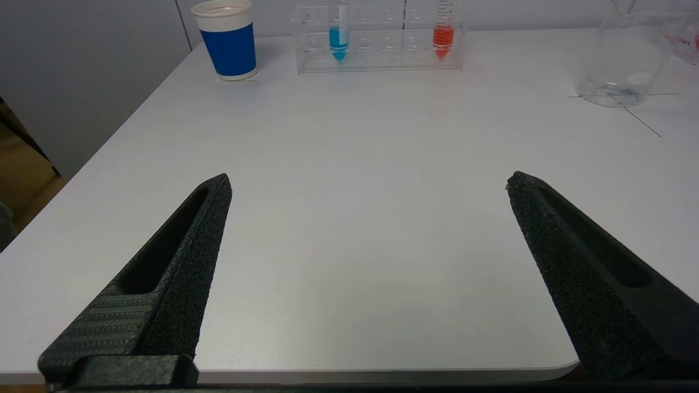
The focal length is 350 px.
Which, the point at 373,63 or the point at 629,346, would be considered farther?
the point at 373,63

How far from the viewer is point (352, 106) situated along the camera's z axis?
0.437 meters

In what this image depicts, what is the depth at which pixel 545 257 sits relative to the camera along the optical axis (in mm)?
97

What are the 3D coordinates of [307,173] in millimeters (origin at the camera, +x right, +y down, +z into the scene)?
(-37, -20, 341)

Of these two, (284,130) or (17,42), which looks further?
(17,42)

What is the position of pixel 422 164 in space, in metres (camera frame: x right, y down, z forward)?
(0.075, -0.029, 0.345)

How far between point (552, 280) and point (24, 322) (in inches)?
12.16

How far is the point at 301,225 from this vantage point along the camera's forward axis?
290 mm

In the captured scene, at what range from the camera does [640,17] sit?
1.213ft

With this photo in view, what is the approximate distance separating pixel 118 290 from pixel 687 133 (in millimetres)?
515

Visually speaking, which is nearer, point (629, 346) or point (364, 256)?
point (629, 346)

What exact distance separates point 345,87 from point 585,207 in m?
0.317

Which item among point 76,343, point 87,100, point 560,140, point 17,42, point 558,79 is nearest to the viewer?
point 76,343

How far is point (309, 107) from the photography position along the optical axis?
17.27 inches

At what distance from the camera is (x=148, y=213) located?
0.306 metres

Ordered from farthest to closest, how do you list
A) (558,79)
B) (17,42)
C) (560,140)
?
(17,42) → (558,79) → (560,140)

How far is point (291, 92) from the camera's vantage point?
0.472 m

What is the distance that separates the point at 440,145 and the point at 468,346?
0.214 meters

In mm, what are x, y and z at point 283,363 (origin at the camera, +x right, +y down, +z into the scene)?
(-37, 100, 207)

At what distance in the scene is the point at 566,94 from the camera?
44.7 centimetres

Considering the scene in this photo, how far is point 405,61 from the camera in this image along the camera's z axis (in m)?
0.521

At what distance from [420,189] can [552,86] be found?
289 millimetres

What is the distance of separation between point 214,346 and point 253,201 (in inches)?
5.11
